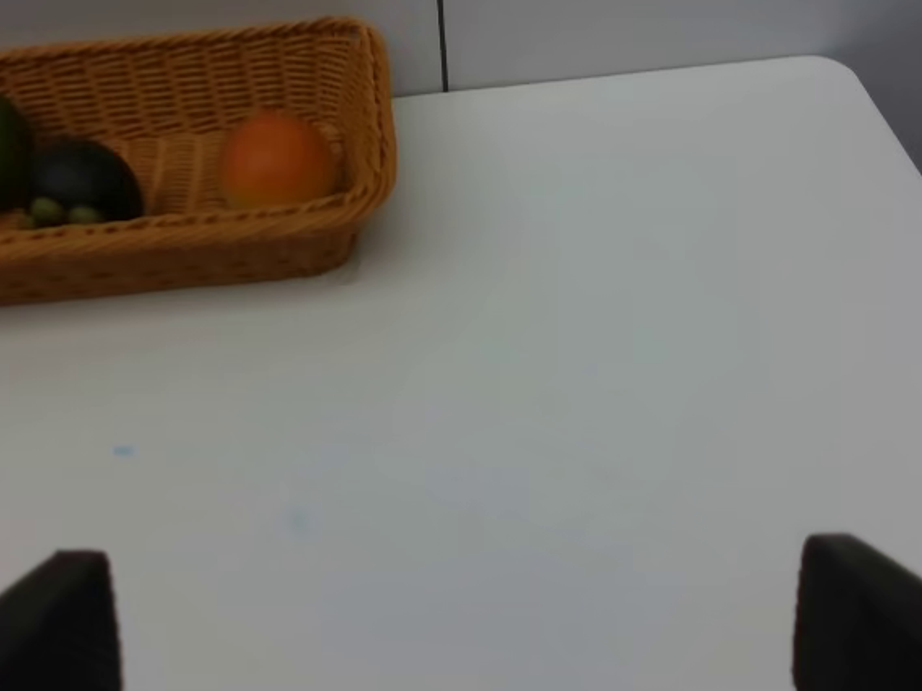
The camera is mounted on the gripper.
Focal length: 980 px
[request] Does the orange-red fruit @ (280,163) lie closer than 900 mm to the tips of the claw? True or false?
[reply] true
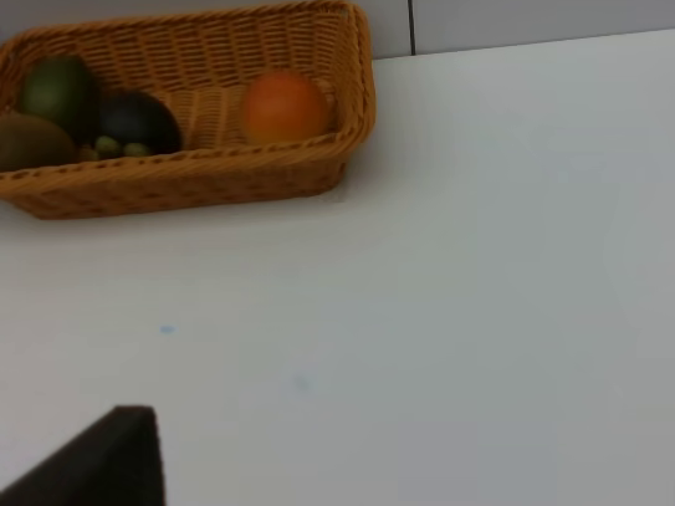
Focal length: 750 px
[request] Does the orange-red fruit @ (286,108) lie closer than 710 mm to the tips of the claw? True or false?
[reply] true
